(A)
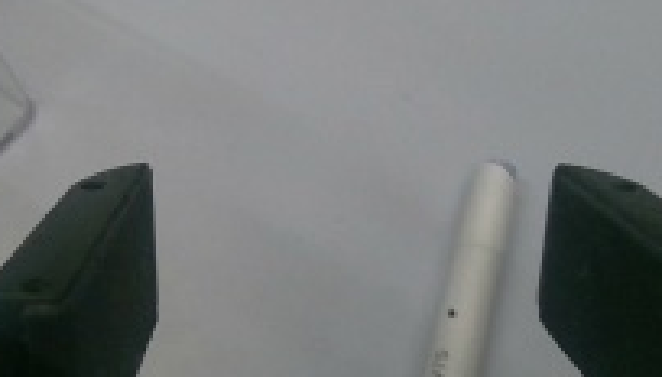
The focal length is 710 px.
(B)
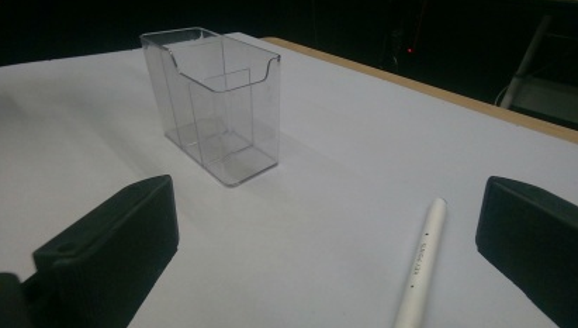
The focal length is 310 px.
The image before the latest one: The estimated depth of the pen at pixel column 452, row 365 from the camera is 16.8 cm.
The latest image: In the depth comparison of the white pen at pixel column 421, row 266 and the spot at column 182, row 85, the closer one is the white pen at pixel column 421, row 266.
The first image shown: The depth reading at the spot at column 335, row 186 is 20.5 cm.
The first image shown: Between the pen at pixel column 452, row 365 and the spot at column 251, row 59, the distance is 11.5 cm.
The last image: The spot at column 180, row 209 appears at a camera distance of 23.7 cm.
